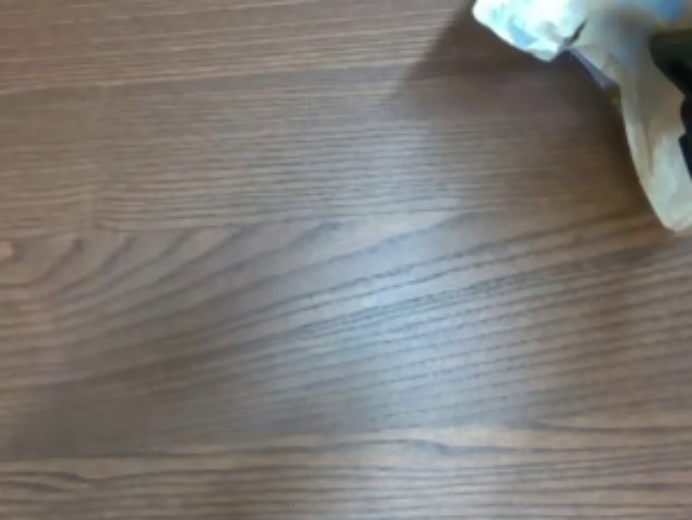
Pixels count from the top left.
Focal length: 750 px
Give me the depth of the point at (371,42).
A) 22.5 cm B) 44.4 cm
B
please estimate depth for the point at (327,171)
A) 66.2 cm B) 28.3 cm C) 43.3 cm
C
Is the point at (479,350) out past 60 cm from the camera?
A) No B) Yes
A
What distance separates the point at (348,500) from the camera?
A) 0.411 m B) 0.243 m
A
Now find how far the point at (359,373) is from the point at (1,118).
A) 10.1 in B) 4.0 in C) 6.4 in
A
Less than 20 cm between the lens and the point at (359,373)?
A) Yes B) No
B
